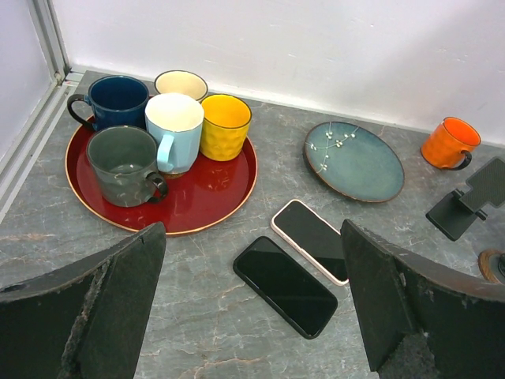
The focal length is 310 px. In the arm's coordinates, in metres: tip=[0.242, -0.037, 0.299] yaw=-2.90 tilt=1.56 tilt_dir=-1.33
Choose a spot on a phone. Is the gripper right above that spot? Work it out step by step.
Phone: pixel (285, 284)
Going straight down, the gripper lands at: (201, 354)
Error right in the image ≈ 0.107 m
Error up in the image ≈ 0.093 m
Image right, in the arm's axes = (cos(yaw), sin(yaw)) = (cos(-2.90), sin(-2.90)) = (-0.971, -0.239)
Image up, in the arm's axes = (-sin(yaw), cos(yaw)) = (0.239, -0.971)
Move = error right × image right + error up × image up = 0.107 × (-0.971, -0.239) + 0.093 × (0.239, -0.971) = (-0.082, -0.116) m
Target = tip + move = (0.242, -0.037) + (-0.082, -0.116) = (0.160, -0.153) m
Length of the move = √((-0.082)² + (-0.116)²) = 0.142 m
Lined up (within 0.02 m)? 0.142 ≥ 0.02, so no
